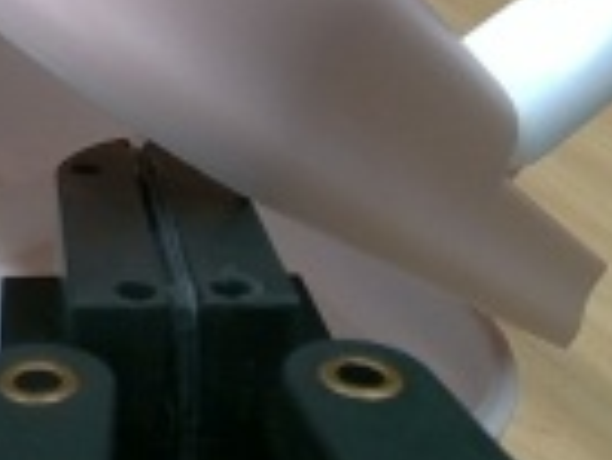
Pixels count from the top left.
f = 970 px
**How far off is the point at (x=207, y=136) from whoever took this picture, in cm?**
8.5

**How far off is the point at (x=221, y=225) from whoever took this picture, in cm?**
9.2

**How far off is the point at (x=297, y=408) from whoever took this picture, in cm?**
7.0

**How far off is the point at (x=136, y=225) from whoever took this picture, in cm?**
9.1

